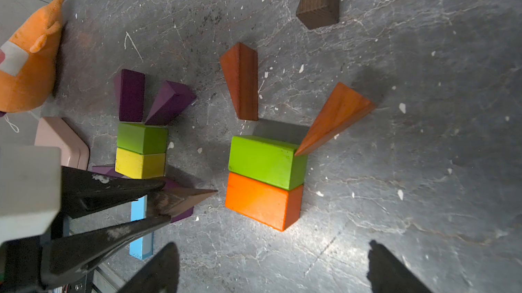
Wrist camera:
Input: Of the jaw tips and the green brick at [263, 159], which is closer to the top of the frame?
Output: the green brick at [263, 159]
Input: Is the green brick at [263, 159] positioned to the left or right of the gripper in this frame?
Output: left
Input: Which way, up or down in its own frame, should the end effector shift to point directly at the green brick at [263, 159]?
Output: down
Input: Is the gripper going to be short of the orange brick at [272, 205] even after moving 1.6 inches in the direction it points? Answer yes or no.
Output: yes
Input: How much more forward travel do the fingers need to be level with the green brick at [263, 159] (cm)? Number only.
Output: 9.2
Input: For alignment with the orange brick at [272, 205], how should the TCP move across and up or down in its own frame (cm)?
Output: left by 0.5 and down by 4.7
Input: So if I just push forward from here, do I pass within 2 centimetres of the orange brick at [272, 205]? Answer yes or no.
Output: no
